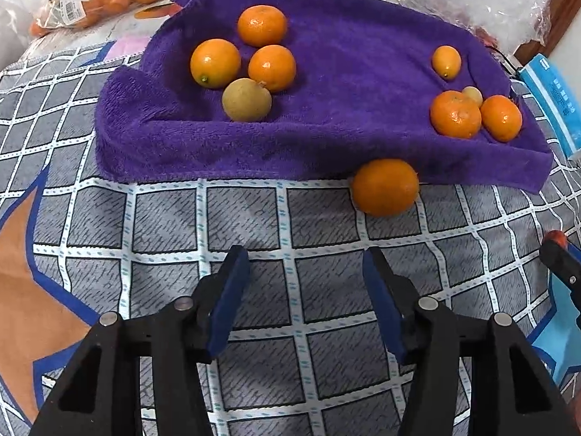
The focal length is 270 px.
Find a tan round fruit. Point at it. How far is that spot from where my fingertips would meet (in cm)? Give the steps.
Where the fingertips would meet: pixel (305, 254), depth ≈ 13.1 cm
Tan round fruit: pixel (246, 99), depth ≈ 14.0 cm
Forward = object depth − fingertip depth = 14.0 − 13.1 = 0.9 cm
Right of the fingertips ≈ -3.2 cm
Down from the fingertips ≈ -8.2 cm
Total distance = √(forward² + right² + down²) = √(0.9² + (-3.2)² + (-8.2)²) = 8.8 cm
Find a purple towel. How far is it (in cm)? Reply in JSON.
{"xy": [353, 143], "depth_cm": 13.0}
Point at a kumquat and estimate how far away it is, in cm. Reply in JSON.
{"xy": [445, 62], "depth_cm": 21.8}
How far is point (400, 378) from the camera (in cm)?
10.1
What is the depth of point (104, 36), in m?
0.187
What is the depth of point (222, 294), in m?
0.081
